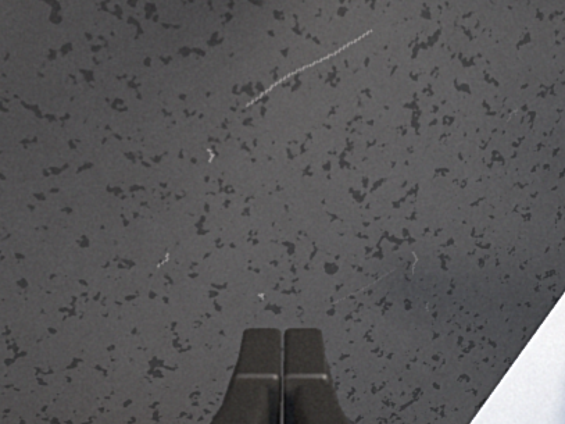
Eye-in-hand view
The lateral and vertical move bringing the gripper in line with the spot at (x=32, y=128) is 7.4 cm left and 5.1 cm up.
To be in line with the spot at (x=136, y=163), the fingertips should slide 4.7 cm left.
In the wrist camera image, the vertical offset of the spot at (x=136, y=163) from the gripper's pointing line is 3.9 cm up.
